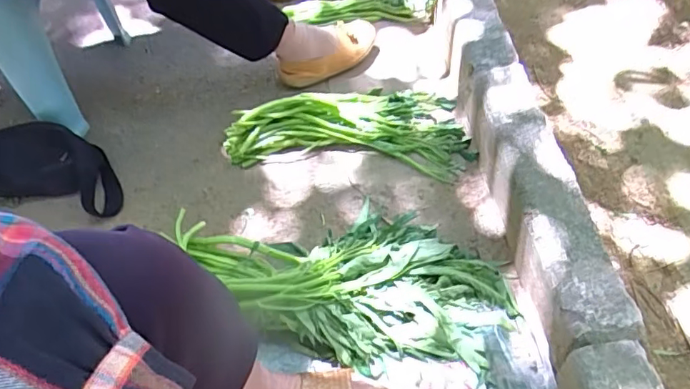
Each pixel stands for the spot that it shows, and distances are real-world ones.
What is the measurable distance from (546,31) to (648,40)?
220mm

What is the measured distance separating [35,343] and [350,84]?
971 mm

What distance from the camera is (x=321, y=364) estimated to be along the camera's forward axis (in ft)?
2.44

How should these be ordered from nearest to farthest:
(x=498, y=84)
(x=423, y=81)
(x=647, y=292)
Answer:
(x=647, y=292) < (x=498, y=84) < (x=423, y=81)

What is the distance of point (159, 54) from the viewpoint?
1.19 meters

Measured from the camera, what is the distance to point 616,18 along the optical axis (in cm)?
123.4

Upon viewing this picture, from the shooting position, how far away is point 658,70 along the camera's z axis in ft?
3.67

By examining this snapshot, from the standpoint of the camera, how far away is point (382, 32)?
1216 mm

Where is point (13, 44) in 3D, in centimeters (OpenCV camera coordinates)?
(-54.5, -24.6, 86.0)

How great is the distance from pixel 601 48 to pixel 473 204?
0.55 metres

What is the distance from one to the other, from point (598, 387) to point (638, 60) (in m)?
0.82

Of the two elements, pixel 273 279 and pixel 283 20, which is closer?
pixel 273 279

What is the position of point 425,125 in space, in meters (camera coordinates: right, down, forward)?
(0.158, -0.136, 1.027)

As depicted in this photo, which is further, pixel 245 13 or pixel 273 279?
pixel 245 13

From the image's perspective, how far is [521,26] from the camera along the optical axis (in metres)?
1.22

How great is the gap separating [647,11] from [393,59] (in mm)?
637

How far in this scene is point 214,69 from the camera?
1160mm

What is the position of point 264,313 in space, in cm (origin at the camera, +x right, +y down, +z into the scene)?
(-10.9, 16.1, 70.8)

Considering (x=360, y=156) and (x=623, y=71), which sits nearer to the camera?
(x=360, y=156)

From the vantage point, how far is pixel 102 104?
109.7 centimetres

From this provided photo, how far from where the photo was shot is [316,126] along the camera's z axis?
0.99 metres

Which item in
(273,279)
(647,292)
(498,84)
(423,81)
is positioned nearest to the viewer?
(273,279)

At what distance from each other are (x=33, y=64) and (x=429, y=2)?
840mm
